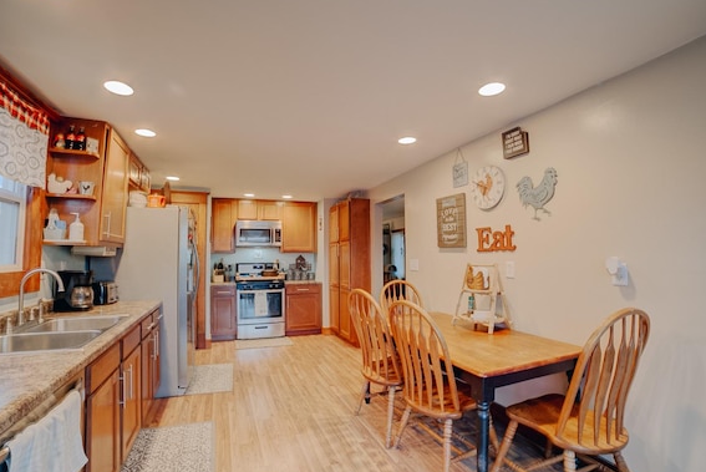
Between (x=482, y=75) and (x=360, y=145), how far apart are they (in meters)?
1.29

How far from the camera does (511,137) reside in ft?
8.49

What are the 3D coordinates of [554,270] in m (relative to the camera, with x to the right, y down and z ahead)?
(1.27, 0.22, 2.30)

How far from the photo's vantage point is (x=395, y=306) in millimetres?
2036

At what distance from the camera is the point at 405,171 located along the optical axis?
3.98m

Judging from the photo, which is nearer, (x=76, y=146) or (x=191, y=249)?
(x=76, y=146)

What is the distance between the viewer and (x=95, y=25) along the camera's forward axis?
56.0 inches

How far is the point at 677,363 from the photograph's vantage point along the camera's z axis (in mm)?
1713

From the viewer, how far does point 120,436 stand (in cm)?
180

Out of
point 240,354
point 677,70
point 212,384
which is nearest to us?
point 677,70

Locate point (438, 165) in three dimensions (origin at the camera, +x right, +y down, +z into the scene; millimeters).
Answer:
(815, -680, 3420)

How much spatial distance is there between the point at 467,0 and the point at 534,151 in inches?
54.0

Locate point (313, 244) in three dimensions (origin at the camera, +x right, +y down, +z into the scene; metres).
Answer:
(-0.69, 0.15, 6.02)

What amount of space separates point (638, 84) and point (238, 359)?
4339mm

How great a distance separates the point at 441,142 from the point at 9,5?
2682mm

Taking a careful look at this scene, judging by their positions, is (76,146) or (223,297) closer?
(76,146)

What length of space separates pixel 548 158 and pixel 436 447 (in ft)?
6.56

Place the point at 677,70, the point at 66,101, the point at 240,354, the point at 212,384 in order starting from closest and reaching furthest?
the point at 677,70 < the point at 66,101 < the point at 212,384 < the point at 240,354

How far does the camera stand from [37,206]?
2184 millimetres

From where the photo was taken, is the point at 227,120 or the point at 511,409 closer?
the point at 511,409

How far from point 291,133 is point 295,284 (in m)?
3.27

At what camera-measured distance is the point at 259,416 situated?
2.73 metres

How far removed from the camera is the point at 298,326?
554 cm
